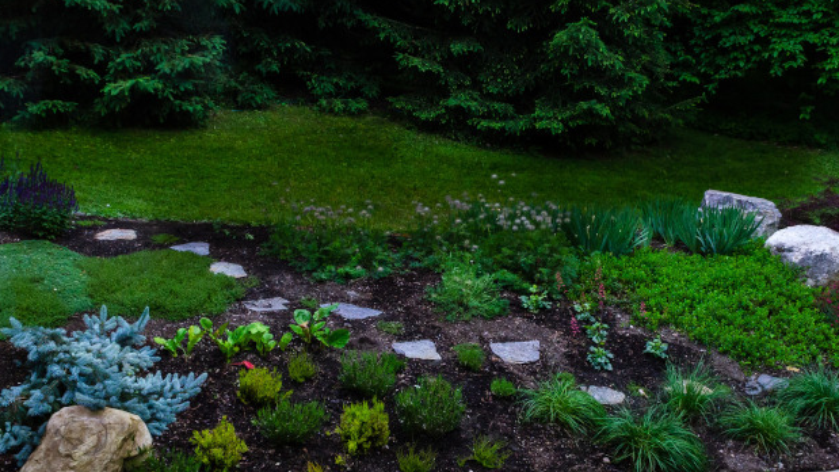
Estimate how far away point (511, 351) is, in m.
4.500
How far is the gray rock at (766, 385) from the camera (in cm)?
437.5
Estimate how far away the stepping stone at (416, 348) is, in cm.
437.5
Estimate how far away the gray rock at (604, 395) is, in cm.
409.6
